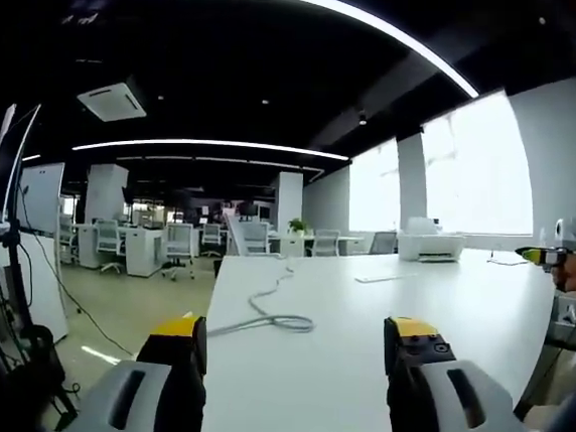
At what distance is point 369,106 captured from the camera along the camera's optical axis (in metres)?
2.769

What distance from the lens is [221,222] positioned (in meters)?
5.532

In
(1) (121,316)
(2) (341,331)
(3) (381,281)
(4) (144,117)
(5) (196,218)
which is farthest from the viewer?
(5) (196,218)

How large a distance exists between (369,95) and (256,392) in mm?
3224

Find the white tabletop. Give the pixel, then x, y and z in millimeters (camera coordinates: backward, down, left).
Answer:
[360, 321], at (-341, 195, -133)

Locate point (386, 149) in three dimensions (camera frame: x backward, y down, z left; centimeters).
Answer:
(-381.6, -135.9, -198.1)

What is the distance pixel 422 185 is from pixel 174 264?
4.657 meters

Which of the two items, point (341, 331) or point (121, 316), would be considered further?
point (121, 316)

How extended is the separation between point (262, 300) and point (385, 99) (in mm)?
3168

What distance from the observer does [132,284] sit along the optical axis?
230.5 centimetres

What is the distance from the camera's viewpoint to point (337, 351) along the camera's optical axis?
24.2cm

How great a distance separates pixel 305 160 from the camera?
5534 mm

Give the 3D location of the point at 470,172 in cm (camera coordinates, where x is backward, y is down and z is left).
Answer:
(-200.6, -60.6, -244.9)

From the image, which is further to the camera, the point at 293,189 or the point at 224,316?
the point at 293,189

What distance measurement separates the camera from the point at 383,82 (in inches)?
84.06

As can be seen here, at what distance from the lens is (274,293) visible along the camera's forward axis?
20.39 inches

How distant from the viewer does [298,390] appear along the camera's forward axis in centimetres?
16.3

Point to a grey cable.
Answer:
(264, 316)

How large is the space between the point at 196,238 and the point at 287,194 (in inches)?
110.62
